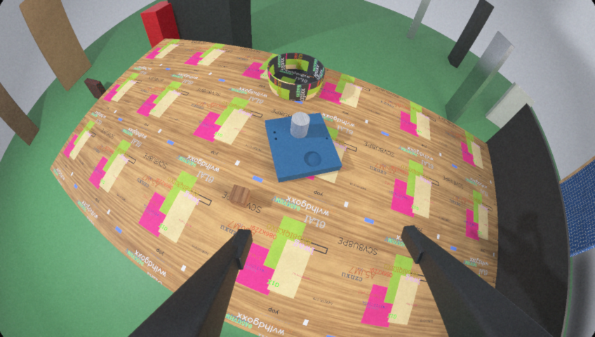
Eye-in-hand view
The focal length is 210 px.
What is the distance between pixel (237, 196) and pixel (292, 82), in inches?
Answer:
12
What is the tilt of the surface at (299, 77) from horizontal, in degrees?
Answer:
0
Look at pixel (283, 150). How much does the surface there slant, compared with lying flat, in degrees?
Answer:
0
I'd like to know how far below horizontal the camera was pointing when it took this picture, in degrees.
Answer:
62
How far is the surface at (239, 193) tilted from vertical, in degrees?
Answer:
90
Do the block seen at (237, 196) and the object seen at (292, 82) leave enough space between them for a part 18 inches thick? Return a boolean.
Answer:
False
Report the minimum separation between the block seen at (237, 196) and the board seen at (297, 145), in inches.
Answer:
2
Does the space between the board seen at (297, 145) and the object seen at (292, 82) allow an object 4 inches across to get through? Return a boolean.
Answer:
False
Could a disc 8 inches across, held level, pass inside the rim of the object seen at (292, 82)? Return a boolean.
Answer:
False
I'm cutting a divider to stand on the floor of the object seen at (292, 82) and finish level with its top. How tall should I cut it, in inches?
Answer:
2
